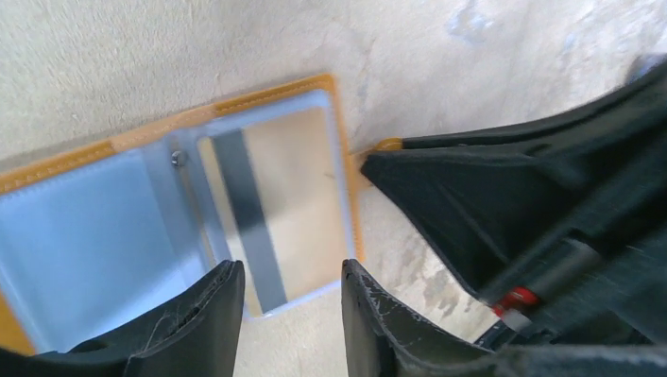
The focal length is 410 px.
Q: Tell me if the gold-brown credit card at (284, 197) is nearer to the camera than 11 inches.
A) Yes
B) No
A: A
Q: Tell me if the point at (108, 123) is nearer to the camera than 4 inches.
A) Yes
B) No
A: B
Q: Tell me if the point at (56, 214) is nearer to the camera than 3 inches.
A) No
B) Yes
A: A
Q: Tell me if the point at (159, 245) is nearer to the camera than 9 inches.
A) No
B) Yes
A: B
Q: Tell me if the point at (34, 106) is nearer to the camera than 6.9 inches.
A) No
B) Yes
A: B
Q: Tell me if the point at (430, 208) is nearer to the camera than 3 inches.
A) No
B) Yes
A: A
